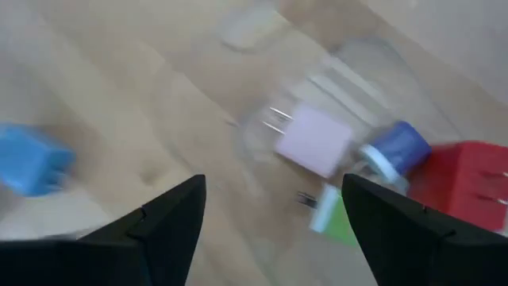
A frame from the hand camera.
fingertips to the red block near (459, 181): 10.2 cm
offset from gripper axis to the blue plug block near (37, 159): left: 19.0 cm / down: 3.3 cm
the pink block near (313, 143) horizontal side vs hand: right
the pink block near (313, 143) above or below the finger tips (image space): above
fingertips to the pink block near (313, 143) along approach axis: 7.0 cm
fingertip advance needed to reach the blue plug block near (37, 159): 9.8 cm
